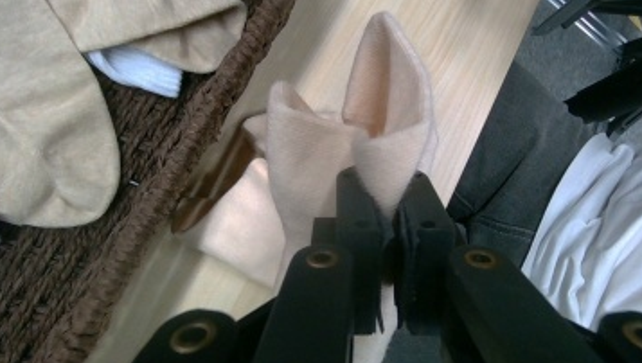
Straight-line distance, the tan sock seen at <51, 110> to the basket seen at <193, 155>? 120 mm.
distance from camera to the basket seen at <193, 155>? 137 mm.
Is it the case that the tan sock seen at <51, 110> lies farther from the camera than pixel <243, 0>? True or false? False.
distance from pixel <243, 0> to the white sock seen at <135, 69>? 79 mm.
What is the distance between the camera and the white sock seen at <135, 69>? 217 mm.
Report the depth value at pixel <292, 76>. 262 mm.
